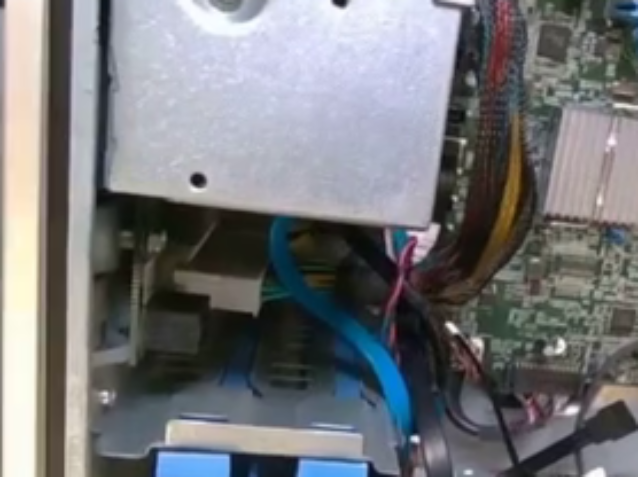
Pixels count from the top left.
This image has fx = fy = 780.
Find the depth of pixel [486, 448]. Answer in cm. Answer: roughly 32.2 centimetres
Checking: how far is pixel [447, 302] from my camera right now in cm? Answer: roughly 24.7 centimetres
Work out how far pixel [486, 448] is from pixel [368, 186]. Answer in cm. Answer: roughly 20.6 centimetres
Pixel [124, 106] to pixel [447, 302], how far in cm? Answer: roughly 13.1 centimetres
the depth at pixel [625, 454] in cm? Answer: roughly 33.6 centimetres
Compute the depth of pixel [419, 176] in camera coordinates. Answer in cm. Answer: roughly 15.3 centimetres
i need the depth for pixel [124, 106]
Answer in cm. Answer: roughly 15.0 centimetres
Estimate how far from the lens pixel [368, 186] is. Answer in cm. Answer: roughly 15.3 centimetres
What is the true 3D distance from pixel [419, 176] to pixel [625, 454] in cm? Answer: roughly 24.7 centimetres
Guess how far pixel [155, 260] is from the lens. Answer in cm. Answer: roughly 19.2 centimetres
